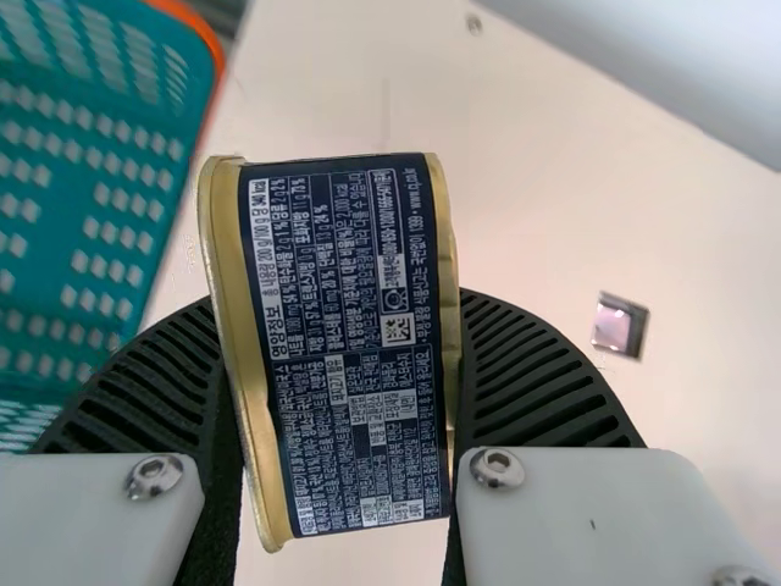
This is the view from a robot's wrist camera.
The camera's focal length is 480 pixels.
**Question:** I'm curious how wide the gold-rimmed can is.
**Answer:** 2 inches

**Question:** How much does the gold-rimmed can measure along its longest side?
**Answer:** 3 inches

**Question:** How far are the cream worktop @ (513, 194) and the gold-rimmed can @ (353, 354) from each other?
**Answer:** 13 inches

